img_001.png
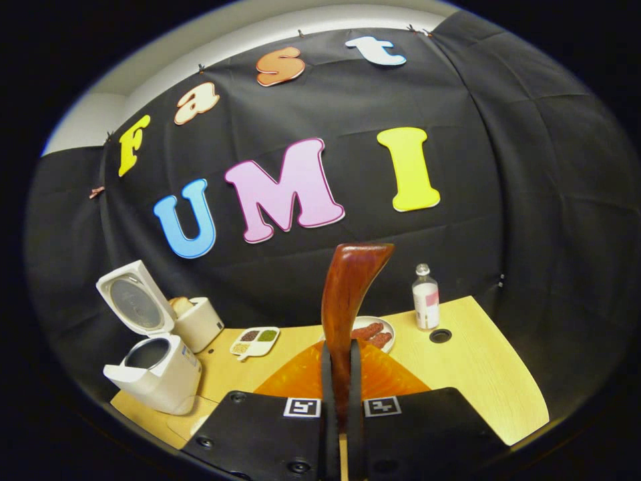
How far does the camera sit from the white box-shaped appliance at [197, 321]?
24.5 inches
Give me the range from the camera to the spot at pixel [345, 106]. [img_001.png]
22.3 inches
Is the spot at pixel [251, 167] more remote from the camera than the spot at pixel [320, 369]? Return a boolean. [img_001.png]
true
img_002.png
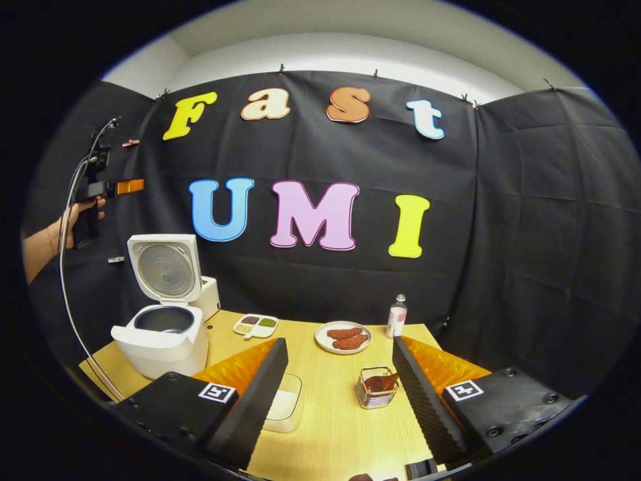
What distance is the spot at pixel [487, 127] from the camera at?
28.9 inches
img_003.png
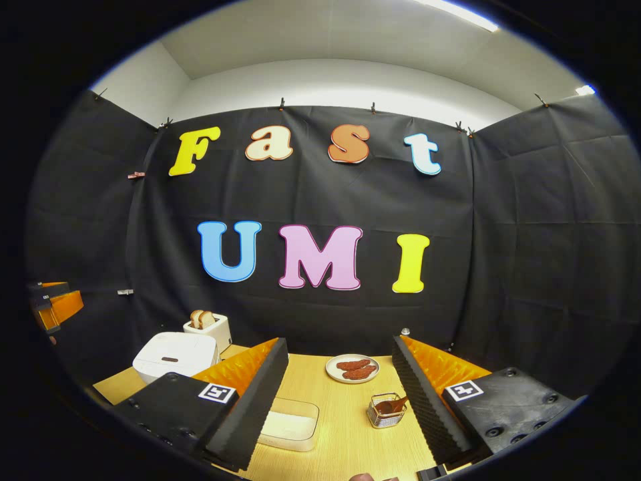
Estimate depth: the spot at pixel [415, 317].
34.9 inches
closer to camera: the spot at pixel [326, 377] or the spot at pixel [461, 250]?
the spot at pixel [326, 377]
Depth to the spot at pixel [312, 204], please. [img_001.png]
25.7 inches
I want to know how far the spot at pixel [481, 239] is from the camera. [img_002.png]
31.9 inches
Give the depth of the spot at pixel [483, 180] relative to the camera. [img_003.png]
33.9 inches
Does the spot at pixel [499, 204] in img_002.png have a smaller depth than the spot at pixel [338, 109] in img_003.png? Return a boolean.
true
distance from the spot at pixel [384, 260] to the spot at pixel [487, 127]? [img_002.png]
41.0 inches
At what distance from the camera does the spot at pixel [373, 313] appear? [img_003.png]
35.2 inches
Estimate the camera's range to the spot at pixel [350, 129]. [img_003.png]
37.3 inches
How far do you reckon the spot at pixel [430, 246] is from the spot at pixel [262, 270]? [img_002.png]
29.9 inches
